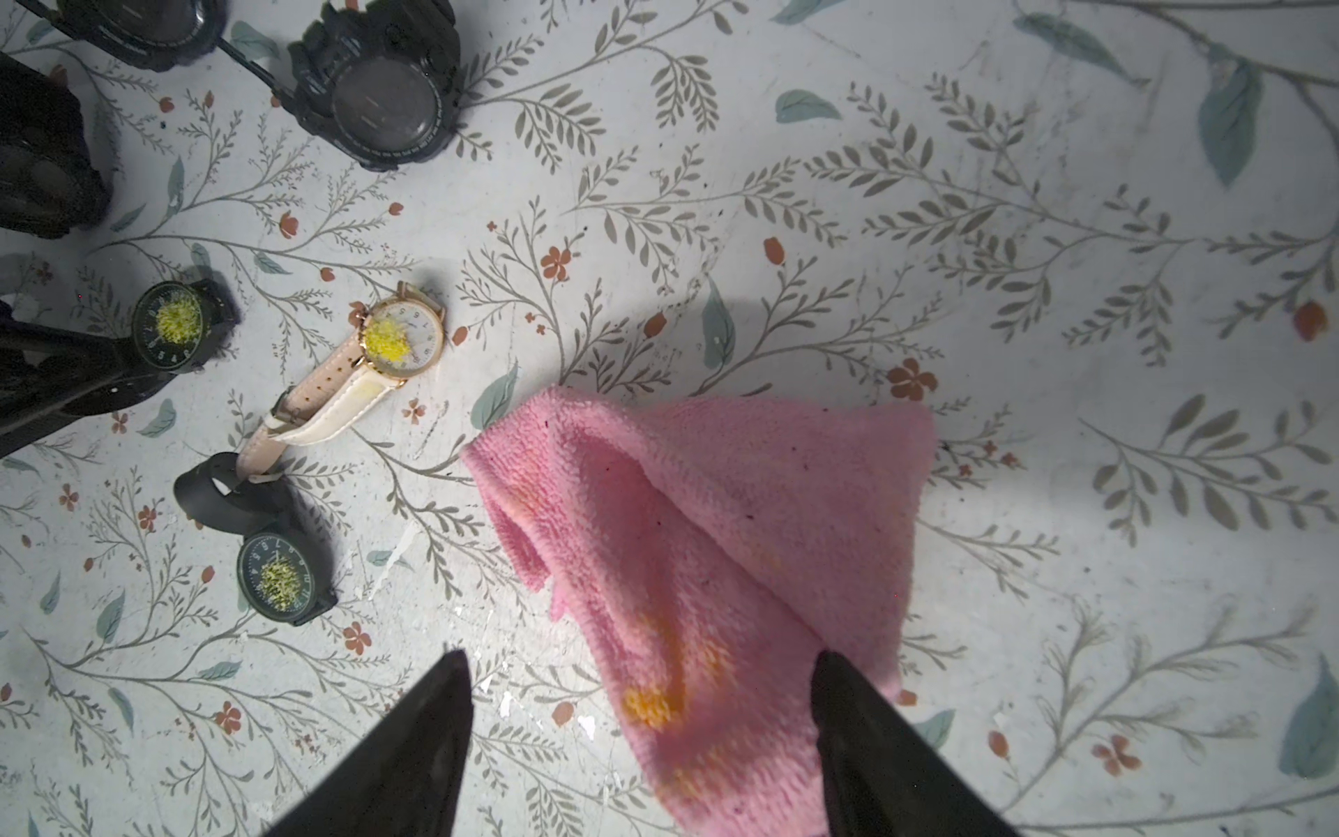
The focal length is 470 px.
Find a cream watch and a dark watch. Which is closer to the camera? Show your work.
Cream watch: pixel (397, 344), depth ≈ 18.7 cm
Dark watch: pixel (281, 559), depth ≈ 20.8 cm
Compare the depths: 18.7 < 20.8
Closer to the camera: cream watch
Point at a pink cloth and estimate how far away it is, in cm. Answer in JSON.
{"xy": [616, 495], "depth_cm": 13.0}
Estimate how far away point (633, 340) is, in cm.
18.4
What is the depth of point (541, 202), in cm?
19.3
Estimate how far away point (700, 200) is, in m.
0.178
